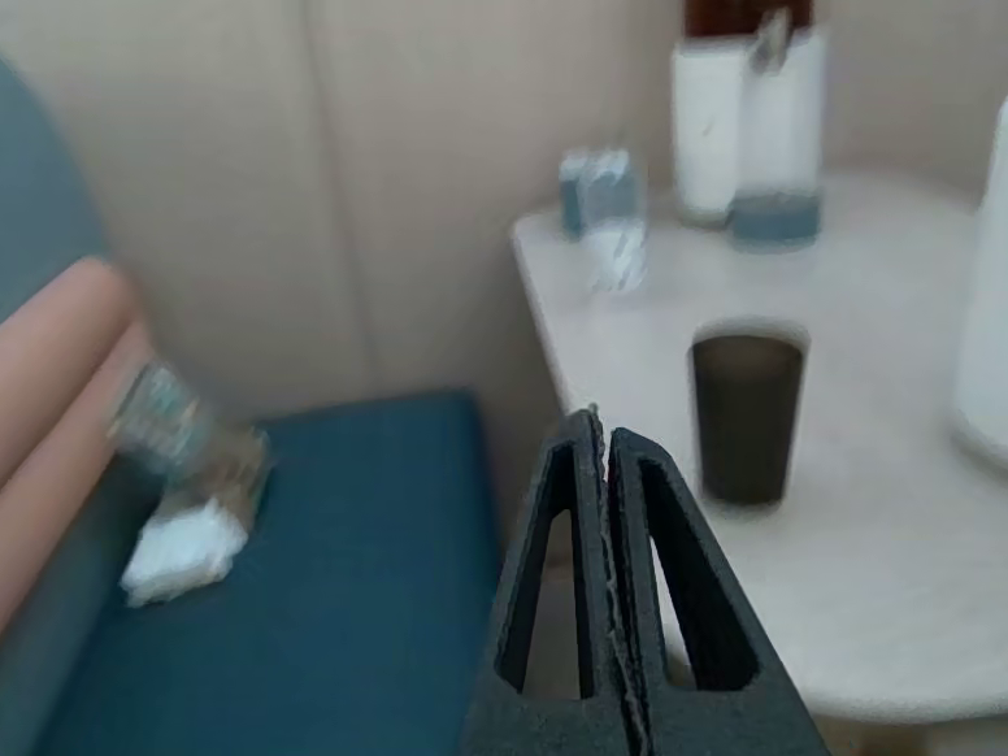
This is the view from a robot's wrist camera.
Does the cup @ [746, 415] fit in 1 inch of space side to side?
No.

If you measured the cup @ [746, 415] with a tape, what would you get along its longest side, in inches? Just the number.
5.1

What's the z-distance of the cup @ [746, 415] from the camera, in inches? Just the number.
21.6

